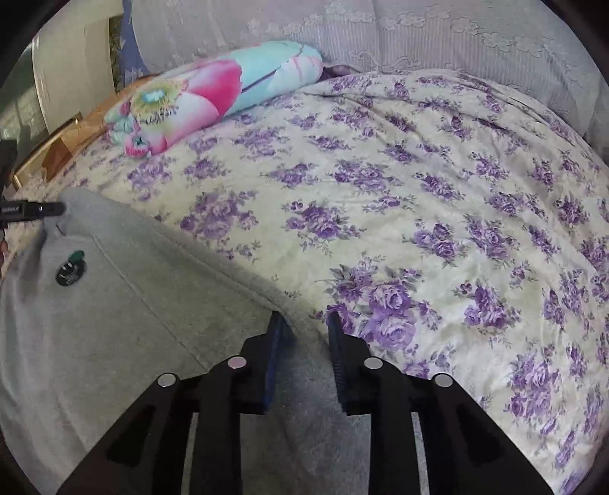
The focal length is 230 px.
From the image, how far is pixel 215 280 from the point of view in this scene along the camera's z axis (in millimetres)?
151

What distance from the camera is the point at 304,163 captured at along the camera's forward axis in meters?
0.251

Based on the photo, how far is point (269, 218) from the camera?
0.196 meters

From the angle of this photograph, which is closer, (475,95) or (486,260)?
(486,260)

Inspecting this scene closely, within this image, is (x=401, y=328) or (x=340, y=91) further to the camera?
(x=340, y=91)

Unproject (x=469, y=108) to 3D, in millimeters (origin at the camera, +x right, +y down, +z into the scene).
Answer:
(242, -223, 228)

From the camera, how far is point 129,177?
236 millimetres

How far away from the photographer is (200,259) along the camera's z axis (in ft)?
0.521

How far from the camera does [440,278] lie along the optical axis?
0.156 metres

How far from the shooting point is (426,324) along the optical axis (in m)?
0.134

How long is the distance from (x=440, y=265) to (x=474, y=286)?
3.5 centimetres

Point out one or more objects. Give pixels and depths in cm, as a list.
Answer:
- quilt (213, 91): 26.6 cm
- pants (114, 305): 13.4 cm

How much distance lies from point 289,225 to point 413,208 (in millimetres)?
120

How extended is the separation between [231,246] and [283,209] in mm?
57

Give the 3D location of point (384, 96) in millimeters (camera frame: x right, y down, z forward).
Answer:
(130, -270, 303)

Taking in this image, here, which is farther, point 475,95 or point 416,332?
point 475,95

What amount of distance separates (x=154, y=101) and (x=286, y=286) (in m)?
0.313

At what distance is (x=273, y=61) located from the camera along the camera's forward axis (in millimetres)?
318
